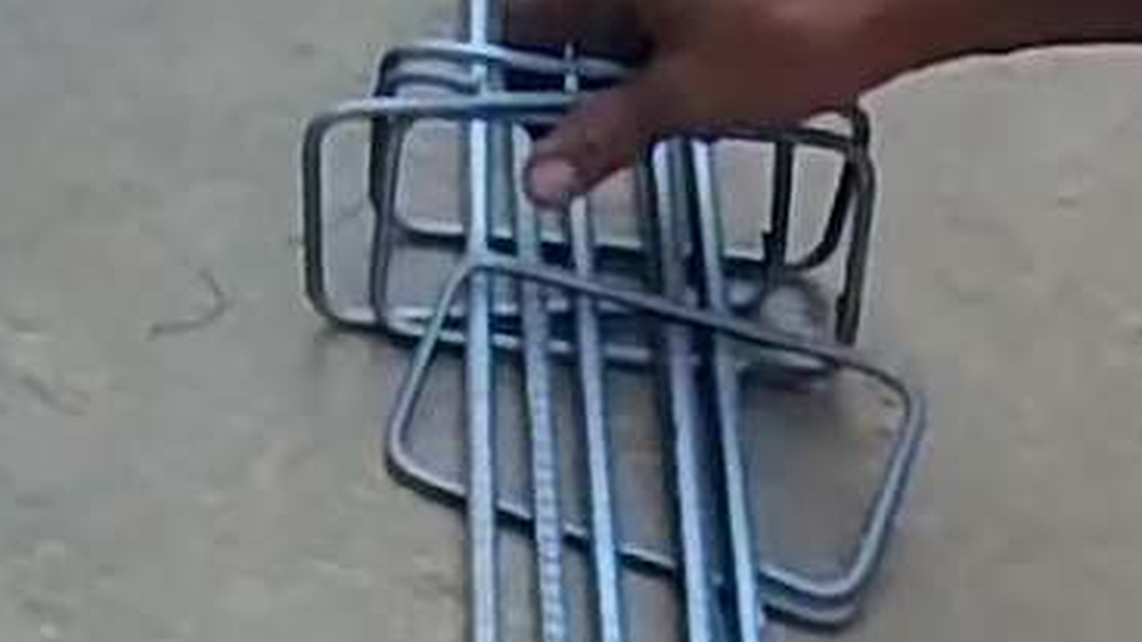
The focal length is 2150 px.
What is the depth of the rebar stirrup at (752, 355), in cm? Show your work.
Opposite edges: (374, 310), (910, 488)
Actual span ≈ 16.3 cm
Span in the image = √((910 − 374)² + (488 − 310)²) = 565 px
Distance = focal length × actual span ÷ span in the image = 2150 × 16.3 ÷ 565 = 62.0 cm
